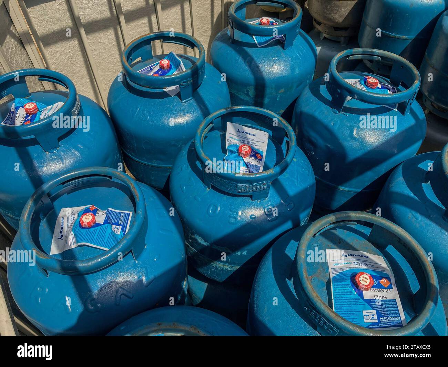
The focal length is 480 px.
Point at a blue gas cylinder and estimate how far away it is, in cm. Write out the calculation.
Position in the image: (240, 197)
Edge pixels: (213, 278), (265, 110)
Size in the image = sqrt((265 - 213)**2 + (278 - 110)**2) = 176 px
Real size ~ 40.0 cm
Distance from the camera = focal length * real size / size in the image = 480 * 40.0 / 176 = 109.1 cm
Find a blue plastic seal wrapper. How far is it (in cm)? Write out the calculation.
Position in the image: (89, 227)
Edge pixels: (53, 234), (130, 221)
Size in the image = sqrt((130 - 53)**2 + (234 - 221)**2) = 78 px
Real size ~ 15.9 cm
Distance from the camera = focal length * real size / size in the image = 480 * 15.9 / 78 = 97.8 cm
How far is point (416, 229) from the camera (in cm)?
105.6
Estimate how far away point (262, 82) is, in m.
1.391
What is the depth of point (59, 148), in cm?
112.9
